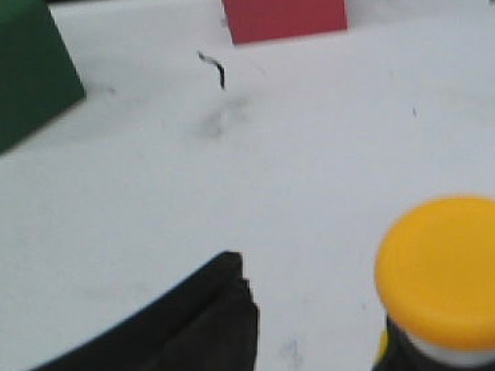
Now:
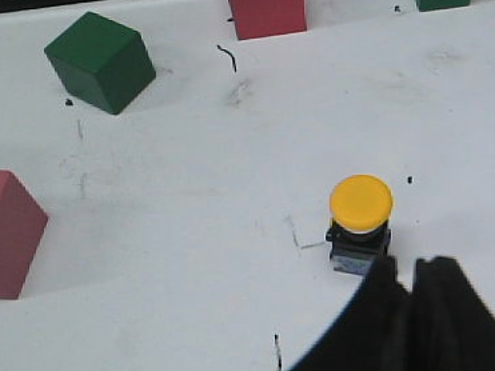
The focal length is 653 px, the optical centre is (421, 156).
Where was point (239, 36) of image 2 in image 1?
[235, 39]
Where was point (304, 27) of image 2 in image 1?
[343, 24]
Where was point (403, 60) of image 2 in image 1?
out of view
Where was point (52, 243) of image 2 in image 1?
out of view
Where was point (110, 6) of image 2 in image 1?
hidden
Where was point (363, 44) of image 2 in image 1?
[442, 46]
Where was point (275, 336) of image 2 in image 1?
out of view
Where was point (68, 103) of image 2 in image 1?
out of view
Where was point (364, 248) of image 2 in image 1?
out of view
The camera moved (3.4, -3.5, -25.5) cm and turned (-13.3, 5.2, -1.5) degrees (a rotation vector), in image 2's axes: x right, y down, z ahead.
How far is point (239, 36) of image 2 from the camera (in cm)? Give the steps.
Match in image 1: (235, 39)
Lens distortion: small
Corrected for the turn = (235, 39) rotated by (13.3, -5.2, 1.5) degrees = (158, -141)
Parallax in y = -141 - 36 = -177 px
Pixels from centre = -141 - 156 = -297 px
Depth = (focal length · move down - pixels from centre · move ahead) / parallax = (653 · (-3.5) - (-297) · (-25.5)) / (-177) = (-2285.5 - 7573.5) / (-177) = -9859 / (-177) = 55.7 cm
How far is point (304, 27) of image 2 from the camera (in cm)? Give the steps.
Match in image 1: (343, 24)
Lens distortion: small
Corrected for the turn = (343, 24) rotated by (13.3, -5.2, 1.5) degrees = (279, -152)
Parallax in y = -152 - 27 = -179 px
Pixels from centre = -152 - 156 = -308 px
Depth = (focal length · move down - pixels from centre · move ahead) / parallax = (653 · (-3.5) - (-308) · (-25.5)) / (-179) = (-2285.5 - 7854) / (-179) = -10139.5 / (-179) = 56.6 cm
